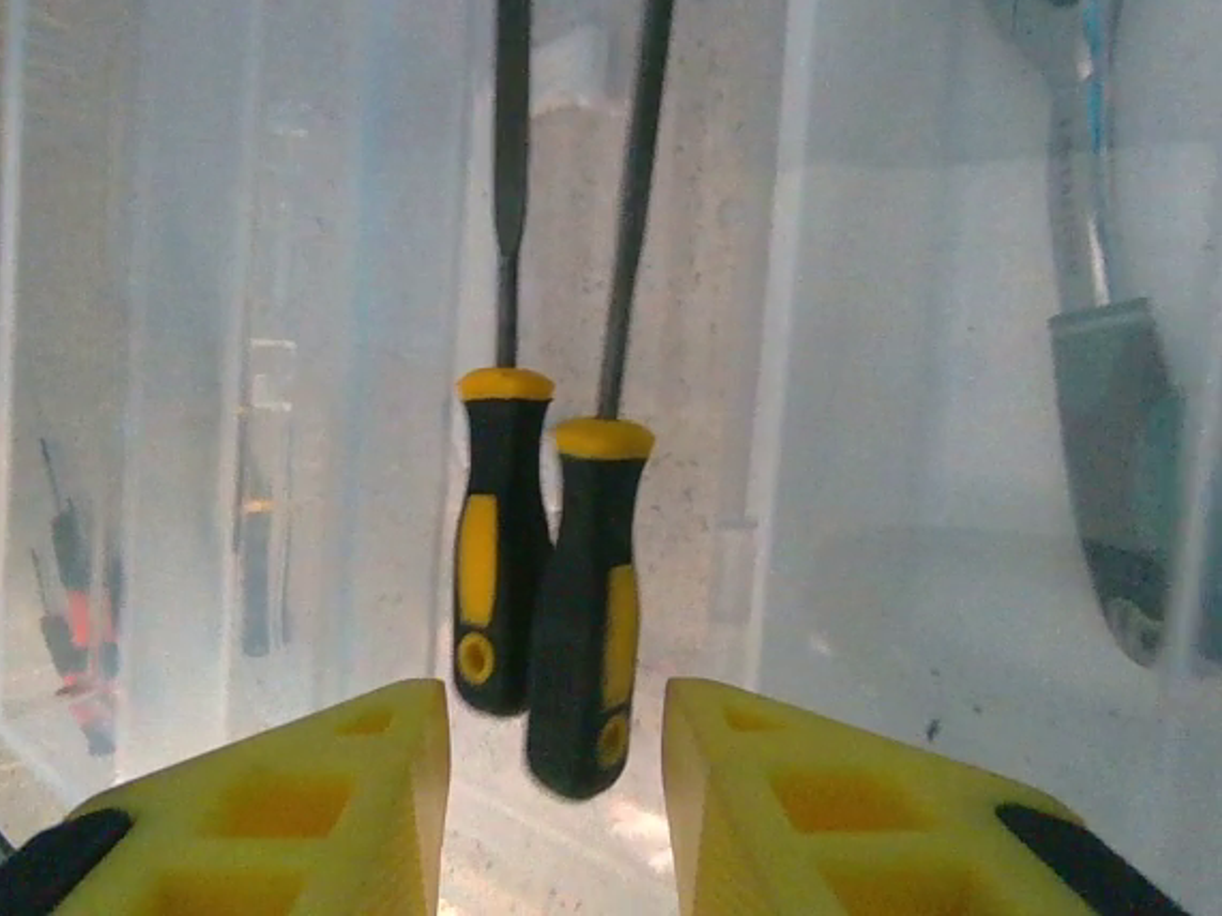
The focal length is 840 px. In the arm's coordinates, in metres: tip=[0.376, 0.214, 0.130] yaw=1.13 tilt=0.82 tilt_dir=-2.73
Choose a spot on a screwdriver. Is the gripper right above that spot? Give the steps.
Screwdriver: pixel (585, 632)
Spot straight below the gripper: (895, 581)
Gap right in the image ≈ -0.020 m
Gap up in the image ≈ 0.002 m
Image right, in the arm's axes = (cos(yaw), sin(yaw)) = (cos(1.13), sin(1.13)) = (0.427, 0.904)
Image up, in the arm's axes = (-sin(yaw), cos(yaw)) = (-0.904, 0.427)
Move = gap right × image right + gap up × image up = -0.020 × (0.427, 0.904) + 0.002 × (-0.904, 0.427) = (-0.010, -0.017) m
Goal = tip + move = (0.376, 0.214) + (-0.010, -0.017) = (0.366, 0.197) m
Distance to move = √((-0.010)² + (-0.017)²) = 0.01972 m
Lined up (within 0.02 m)? 0.01972 < 0.02, so yes
